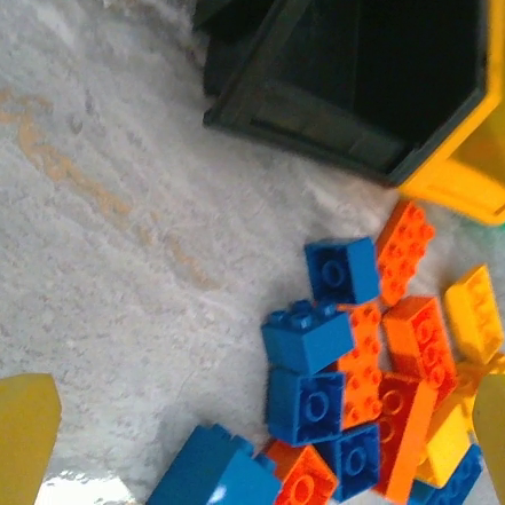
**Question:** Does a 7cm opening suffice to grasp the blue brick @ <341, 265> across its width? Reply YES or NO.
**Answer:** YES.

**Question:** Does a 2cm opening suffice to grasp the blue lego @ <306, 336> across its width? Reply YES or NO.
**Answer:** NO.

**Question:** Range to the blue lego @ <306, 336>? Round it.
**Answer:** Close to 20cm.

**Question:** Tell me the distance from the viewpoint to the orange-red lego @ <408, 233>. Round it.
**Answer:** Roughly 28cm.

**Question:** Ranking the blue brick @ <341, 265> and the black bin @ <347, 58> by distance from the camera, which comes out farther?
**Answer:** The black bin is the farther one.

